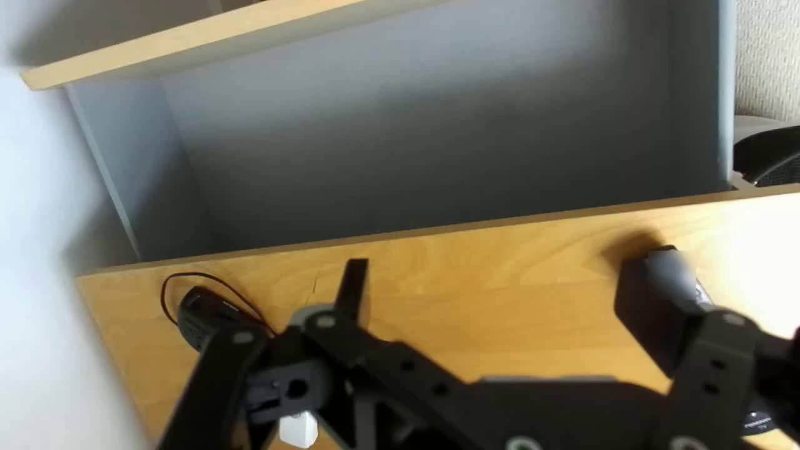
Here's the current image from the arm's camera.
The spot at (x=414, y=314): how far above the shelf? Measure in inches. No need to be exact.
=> 0
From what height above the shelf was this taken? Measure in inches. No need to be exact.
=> 16
